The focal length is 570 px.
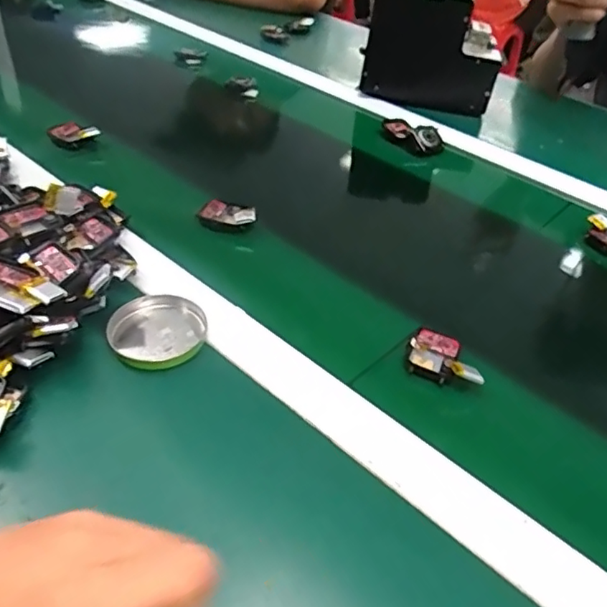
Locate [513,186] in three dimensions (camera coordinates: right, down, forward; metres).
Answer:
(0.329, -0.184, 0.888)

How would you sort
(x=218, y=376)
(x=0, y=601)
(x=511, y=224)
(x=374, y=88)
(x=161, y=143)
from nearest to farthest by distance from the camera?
1. (x=0, y=601)
2. (x=218, y=376)
3. (x=374, y=88)
4. (x=511, y=224)
5. (x=161, y=143)

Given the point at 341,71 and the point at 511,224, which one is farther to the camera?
the point at 341,71

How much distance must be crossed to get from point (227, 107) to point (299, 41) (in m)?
0.50

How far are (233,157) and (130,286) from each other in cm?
125.3

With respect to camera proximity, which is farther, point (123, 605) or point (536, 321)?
point (536, 321)

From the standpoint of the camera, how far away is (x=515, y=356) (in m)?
1.03

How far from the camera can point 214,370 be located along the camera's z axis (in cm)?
39.1

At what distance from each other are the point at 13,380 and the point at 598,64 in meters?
0.97

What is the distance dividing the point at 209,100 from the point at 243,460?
4.105 feet

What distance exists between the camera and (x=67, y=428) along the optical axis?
1.169ft

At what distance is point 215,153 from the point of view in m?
1.59

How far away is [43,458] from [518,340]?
86.7 cm

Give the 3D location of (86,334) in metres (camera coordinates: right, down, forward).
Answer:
(-0.145, 0.021, 0.392)

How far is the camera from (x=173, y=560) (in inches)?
8.05

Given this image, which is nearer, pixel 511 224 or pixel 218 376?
pixel 218 376

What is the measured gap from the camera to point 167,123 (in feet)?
4.89

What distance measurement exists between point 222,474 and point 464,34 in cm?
64.4

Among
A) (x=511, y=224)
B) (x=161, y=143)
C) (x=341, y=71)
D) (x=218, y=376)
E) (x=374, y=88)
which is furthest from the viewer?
(x=161, y=143)

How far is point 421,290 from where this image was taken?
997mm

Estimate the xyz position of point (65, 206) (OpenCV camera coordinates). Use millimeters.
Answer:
(-174, -71, 427)

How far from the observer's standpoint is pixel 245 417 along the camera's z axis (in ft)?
1.21

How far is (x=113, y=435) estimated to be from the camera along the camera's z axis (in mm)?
359
